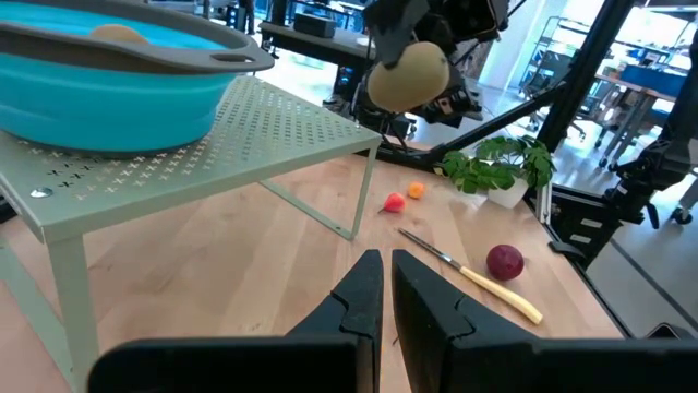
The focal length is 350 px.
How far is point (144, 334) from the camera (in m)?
0.295
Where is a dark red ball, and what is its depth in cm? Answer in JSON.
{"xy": [505, 258], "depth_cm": 46.2}
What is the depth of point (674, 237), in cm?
292.3
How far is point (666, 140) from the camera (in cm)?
70.2
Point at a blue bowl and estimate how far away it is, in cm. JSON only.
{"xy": [100, 96], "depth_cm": 19.0}
